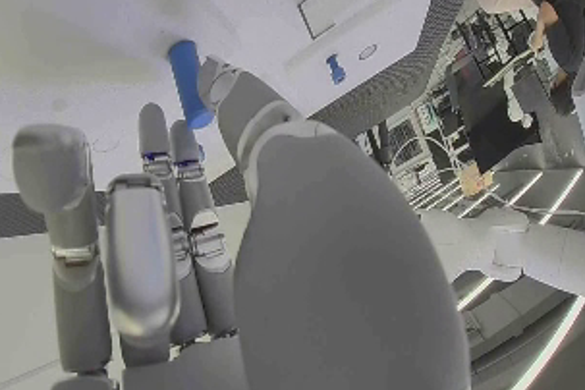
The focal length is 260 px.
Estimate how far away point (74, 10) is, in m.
0.10
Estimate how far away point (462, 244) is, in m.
0.35
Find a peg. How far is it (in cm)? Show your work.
Pixel: (188, 82)
Edge pixels: (179, 43), (202, 127)
Span in the image = sqrt((202 - 179)^2 + (127 - 43)^2) = 87 px
Real span: about 4.6 cm
Depth = focal length * real span / span in the image = 260 * 4.6 / 87 = 13.7 cm
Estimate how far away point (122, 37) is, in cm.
12.5
